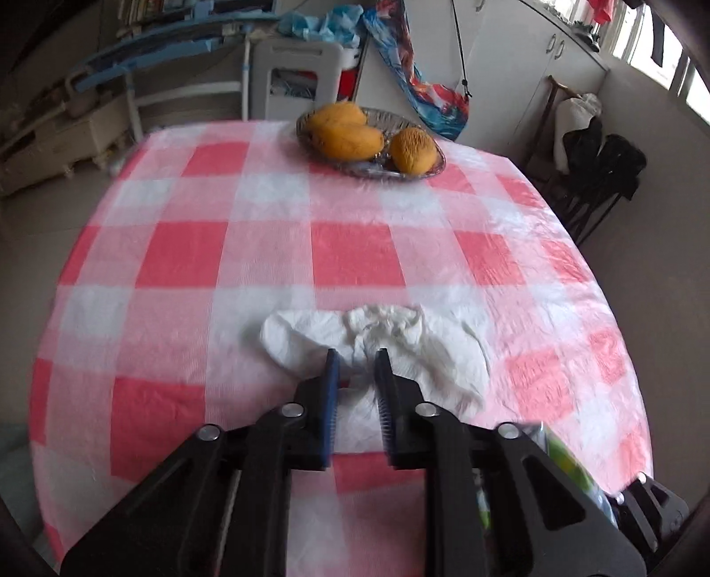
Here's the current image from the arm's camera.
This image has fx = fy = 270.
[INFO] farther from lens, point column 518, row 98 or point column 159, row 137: point column 518, row 98
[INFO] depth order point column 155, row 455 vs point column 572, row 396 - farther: point column 572, row 396
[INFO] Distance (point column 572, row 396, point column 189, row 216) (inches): 12.0
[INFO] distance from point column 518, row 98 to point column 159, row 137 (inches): 54.2
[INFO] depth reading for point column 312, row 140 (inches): 8.3
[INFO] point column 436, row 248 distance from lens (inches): 7.6
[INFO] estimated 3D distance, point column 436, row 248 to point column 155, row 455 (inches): 8.4
